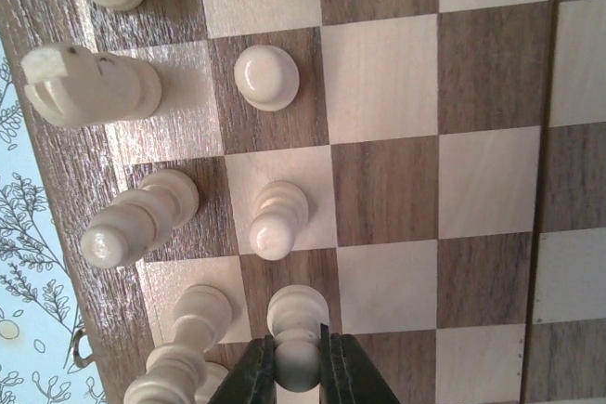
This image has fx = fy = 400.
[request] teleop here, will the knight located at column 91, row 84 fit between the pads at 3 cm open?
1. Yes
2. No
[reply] 1.
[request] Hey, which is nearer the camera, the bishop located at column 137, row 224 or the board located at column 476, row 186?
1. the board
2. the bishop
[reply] 2.
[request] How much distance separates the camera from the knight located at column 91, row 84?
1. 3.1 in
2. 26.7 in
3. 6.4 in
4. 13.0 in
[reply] 1.
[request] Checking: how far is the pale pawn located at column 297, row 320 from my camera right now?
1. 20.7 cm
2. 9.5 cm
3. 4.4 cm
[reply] 2.
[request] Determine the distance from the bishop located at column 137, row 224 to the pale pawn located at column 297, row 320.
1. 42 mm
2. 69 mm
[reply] 1.
